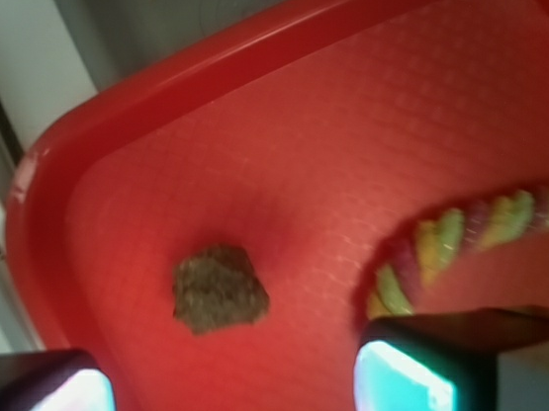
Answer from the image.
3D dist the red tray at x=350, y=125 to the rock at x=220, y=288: 3 inches
